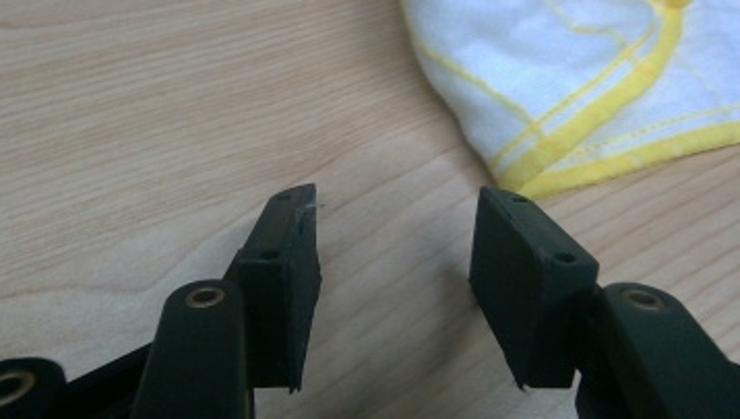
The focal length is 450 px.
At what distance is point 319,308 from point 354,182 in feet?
0.116

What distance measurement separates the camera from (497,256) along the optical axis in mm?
84

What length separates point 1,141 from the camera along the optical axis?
0.120 meters

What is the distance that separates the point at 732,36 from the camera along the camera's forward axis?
151 mm

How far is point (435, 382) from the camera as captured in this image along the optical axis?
9.7 centimetres

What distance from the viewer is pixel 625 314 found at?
0.210 feet

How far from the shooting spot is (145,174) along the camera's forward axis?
4.63 inches

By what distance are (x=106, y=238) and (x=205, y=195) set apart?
0.026 meters

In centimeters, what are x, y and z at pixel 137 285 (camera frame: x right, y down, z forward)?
(-5.5, 1.8, 10.3)

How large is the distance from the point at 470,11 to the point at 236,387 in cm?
12.0

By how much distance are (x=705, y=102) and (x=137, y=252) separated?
167 millimetres

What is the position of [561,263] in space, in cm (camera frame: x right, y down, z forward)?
(2.9, 0.8, 6.9)

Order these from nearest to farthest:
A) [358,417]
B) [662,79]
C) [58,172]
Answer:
[358,417] → [58,172] → [662,79]

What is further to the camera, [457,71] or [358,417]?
[457,71]

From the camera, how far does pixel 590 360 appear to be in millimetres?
69

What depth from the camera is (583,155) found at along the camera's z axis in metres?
0.127

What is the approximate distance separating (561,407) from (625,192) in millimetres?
62

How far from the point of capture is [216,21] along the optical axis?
5.82 inches

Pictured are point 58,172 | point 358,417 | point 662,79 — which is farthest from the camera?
point 662,79

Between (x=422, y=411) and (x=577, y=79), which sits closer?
(x=422, y=411)

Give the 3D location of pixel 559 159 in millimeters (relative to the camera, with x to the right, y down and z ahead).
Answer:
(51, -13, 122)

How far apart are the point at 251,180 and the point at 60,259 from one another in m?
0.049

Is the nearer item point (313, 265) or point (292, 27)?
point (313, 265)
